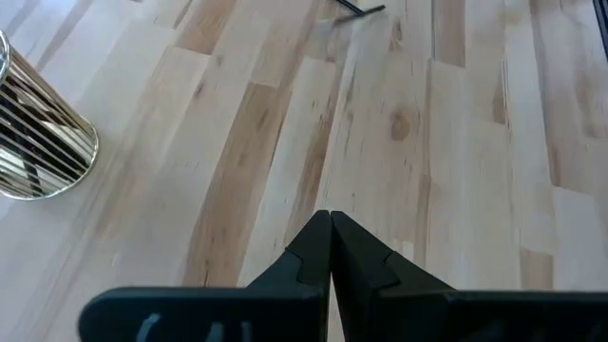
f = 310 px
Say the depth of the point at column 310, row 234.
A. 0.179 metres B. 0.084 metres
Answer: B. 0.084 metres
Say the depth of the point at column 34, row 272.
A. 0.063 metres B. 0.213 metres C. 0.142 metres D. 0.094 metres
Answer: B. 0.213 metres
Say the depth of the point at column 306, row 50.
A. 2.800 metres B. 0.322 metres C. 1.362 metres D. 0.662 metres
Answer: B. 0.322 metres
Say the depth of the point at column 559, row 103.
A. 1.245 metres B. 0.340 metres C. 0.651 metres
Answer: B. 0.340 metres
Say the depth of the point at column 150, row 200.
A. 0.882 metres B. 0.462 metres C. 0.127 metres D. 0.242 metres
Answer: D. 0.242 metres
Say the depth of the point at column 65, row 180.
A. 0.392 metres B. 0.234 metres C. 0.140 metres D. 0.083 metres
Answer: B. 0.234 metres
